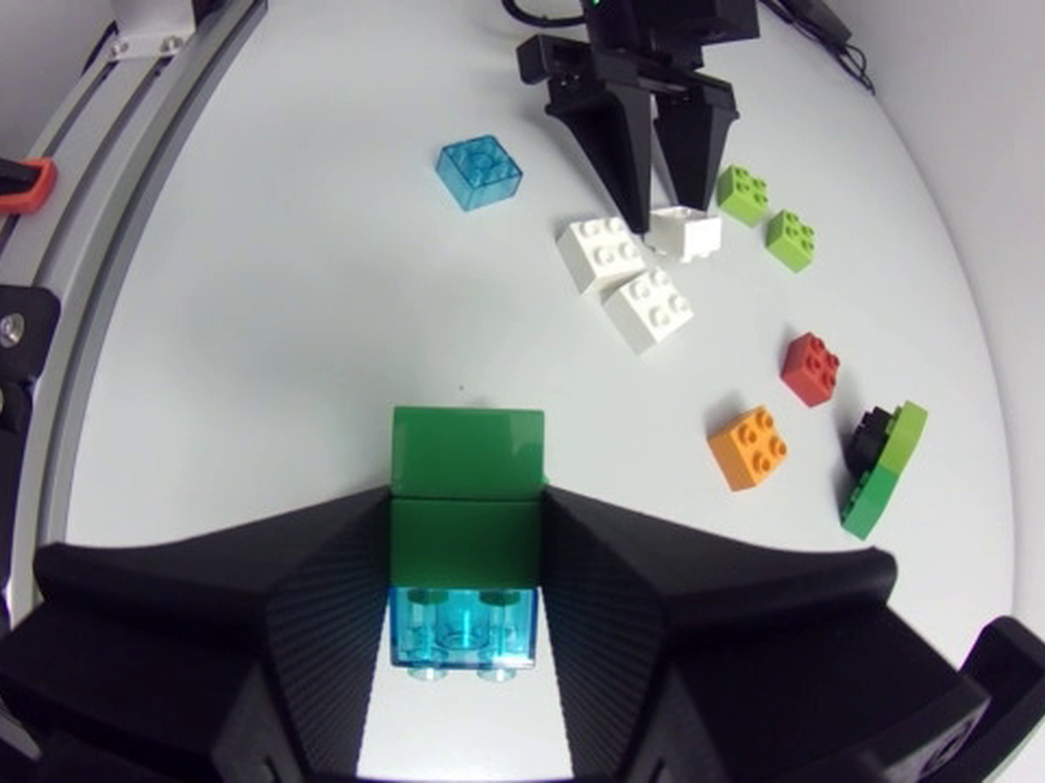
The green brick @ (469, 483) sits 9.9 cm from the camera.
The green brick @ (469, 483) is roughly 1.8 cm across.
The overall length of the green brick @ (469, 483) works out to 3.1 cm.
